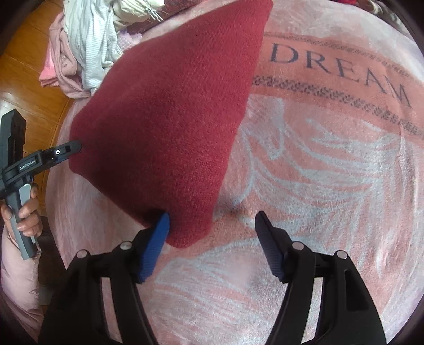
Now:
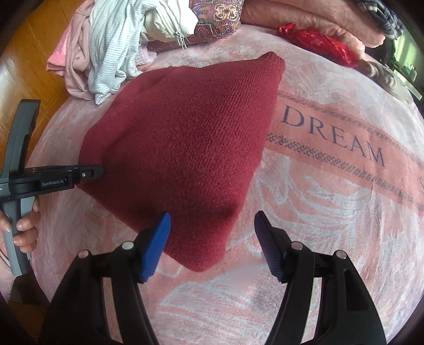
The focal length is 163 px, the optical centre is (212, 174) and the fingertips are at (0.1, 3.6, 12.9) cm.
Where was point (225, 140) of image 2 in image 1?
[191, 99]
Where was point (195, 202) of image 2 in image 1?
[163, 176]
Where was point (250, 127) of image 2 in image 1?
[225, 77]
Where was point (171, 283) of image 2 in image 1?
[163, 259]
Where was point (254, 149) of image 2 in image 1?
[232, 102]
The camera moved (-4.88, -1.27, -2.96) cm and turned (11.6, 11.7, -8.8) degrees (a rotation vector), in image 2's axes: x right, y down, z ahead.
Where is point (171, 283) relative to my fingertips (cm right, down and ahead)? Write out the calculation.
Same point in image 1: (163, 259)
Lens distortion: significant, but it mostly cancels in the depth
Without the rotation = (163, 259) rotated by (-11.6, -11.7, 8.8) degrees = (94, 305)
Shift in x = 94 − 171 = -77 px
Pixels from centre = 94 − 212 = -118 px
Depth = (focal length × move right − pixels from centre × move ahead) ÷ shift = (163 × (-4.88) − (-118) × (-2.96)) ÷ (-77) = (-795.44 − 349.28) ÷ (-77) = -1144.72 ÷ (-77) = 14.9 cm
Right of the camera ≈ -4.6 cm
Down from the camera ≈ 12.1 cm
Offset = (right, down, depth) − fingertips = (-4.6, 12.1, 14.9) − (0.1, 3.6, 12.9) = (-4.7, 8.5, 2.0) cm
Would closing now pinch that exact spot? no
